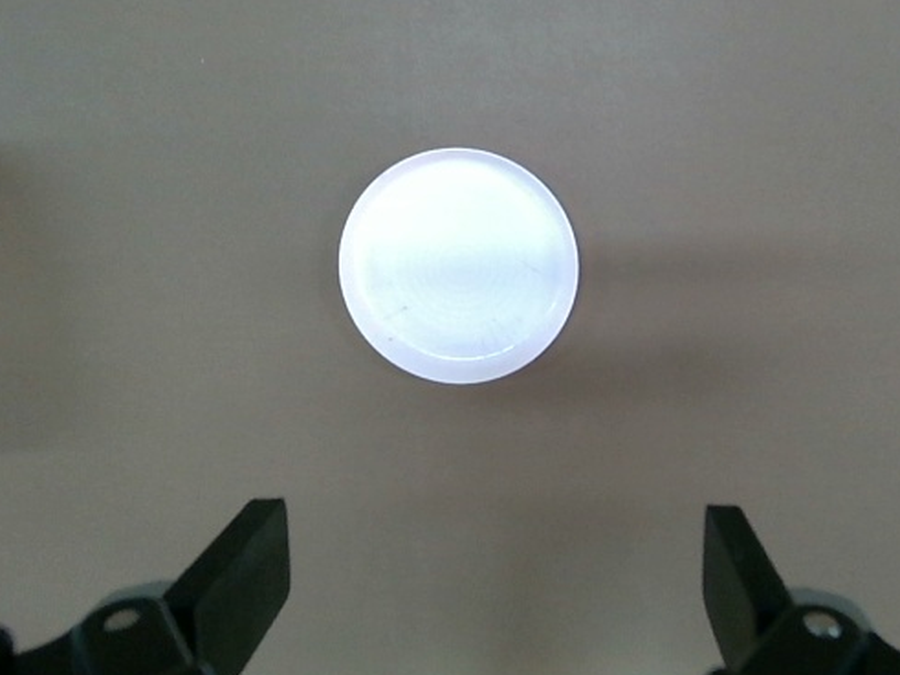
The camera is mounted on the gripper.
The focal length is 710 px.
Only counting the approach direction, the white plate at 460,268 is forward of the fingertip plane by 0.405 metres.
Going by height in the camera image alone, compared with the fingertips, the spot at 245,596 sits lower.
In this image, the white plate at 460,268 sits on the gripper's left.
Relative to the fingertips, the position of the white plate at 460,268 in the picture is higher.
